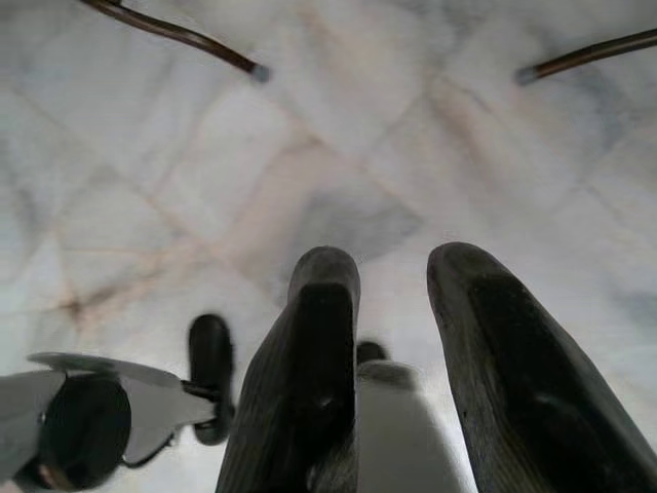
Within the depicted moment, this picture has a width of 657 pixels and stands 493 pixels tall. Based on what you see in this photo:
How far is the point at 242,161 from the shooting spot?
0.676 metres

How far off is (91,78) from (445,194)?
0.667 m

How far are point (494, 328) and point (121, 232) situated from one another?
28.25 inches

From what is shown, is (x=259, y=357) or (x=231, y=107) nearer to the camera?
(x=259, y=357)

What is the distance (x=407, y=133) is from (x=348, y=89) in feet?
0.389

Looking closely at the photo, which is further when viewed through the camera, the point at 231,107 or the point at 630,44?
the point at 231,107

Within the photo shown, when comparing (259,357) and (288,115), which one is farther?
(288,115)

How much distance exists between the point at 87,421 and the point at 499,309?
34.9 centimetres

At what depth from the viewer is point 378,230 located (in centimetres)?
64.9

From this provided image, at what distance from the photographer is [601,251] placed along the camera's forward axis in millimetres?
620

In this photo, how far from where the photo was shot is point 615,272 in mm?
616

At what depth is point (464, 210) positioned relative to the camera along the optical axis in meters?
0.640

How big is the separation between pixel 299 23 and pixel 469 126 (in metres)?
0.328

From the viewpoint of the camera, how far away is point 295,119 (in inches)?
26.56

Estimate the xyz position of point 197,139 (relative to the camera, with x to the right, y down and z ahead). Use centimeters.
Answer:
(-21.6, -17.3, 68.7)

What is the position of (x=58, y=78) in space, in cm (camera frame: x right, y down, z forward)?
(-51.3, -31.5, 78.8)

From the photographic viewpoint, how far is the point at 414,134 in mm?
656

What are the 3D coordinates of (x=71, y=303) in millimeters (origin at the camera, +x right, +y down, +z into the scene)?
(-418, 97, 676)

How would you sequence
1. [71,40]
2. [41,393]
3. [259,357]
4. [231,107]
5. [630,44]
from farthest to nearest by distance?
[71,40], [231,107], [630,44], [41,393], [259,357]

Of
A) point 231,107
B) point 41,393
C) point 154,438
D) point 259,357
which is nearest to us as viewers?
point 259,357

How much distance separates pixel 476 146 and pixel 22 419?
63.0 cm

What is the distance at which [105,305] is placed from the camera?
67.1cm

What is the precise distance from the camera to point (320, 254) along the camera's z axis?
0.314ft
